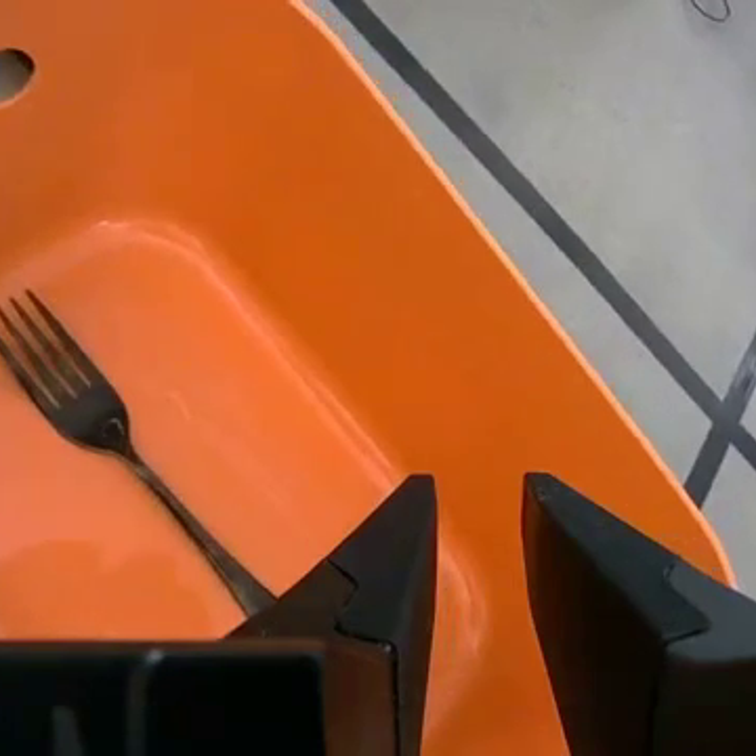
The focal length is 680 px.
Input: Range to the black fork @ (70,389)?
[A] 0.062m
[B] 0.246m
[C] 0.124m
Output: [B] 0.246m
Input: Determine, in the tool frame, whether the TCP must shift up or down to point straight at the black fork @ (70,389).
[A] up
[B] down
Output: [B] down
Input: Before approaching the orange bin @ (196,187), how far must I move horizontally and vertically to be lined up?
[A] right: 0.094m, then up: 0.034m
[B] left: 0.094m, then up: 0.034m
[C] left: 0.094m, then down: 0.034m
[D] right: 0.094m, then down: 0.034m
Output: [B] left: 0.094m, then up: 0.034m
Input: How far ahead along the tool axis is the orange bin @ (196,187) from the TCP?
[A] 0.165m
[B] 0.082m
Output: [A] 0.165m
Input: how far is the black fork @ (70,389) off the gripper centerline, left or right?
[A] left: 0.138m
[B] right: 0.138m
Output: [A] left: 0.138m
